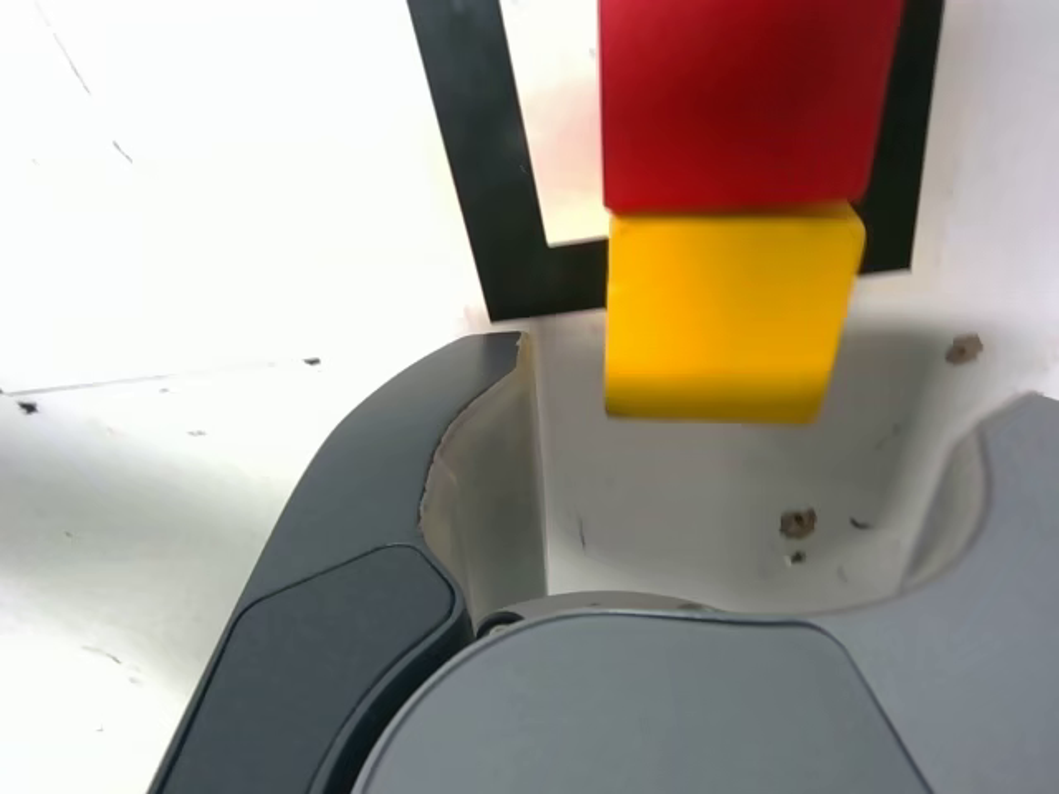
For the red cube seen at (x=743, y=100) versus the yellow cube seen at (x=730, y=311) in the camera frame, the vertical direction is up.
In order to be centred horizontally, the red cube seen at (x=743, y=100) would have to be shifted to the left.
To reach the horizontal middle of the picture, the yellow cube seen at (x=730, y=311) must slide left.
